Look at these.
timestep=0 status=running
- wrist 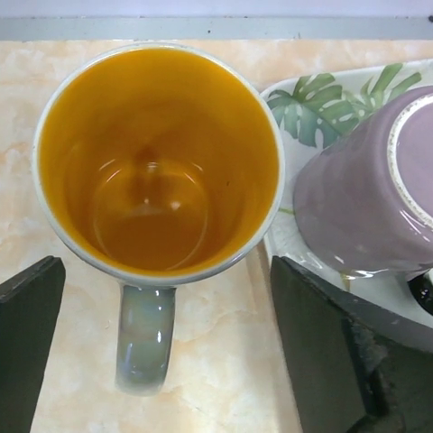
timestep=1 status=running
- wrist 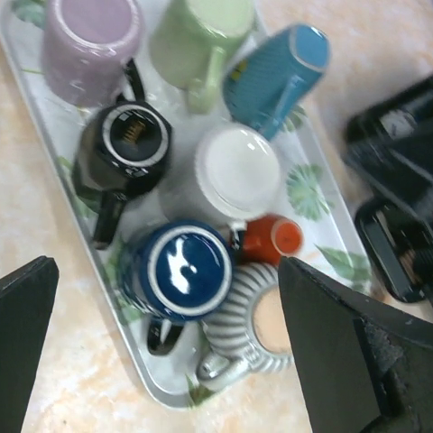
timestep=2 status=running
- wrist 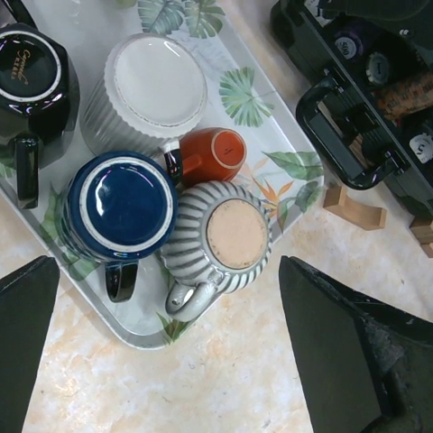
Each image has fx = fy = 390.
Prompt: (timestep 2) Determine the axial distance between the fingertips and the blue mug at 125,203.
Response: 11 centimeters

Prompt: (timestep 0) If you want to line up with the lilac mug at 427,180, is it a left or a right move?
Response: right

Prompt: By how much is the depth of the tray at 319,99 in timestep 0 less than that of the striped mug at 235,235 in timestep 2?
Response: 5 centimeters

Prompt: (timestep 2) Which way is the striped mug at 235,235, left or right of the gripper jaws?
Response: right

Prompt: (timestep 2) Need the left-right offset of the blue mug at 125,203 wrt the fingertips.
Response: left by 3 centimeters

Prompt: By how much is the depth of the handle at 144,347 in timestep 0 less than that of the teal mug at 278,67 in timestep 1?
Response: 25 centimeters

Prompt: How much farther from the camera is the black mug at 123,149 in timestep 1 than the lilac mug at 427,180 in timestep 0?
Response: 12 centimeters

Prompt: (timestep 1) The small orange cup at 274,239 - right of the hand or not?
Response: yes

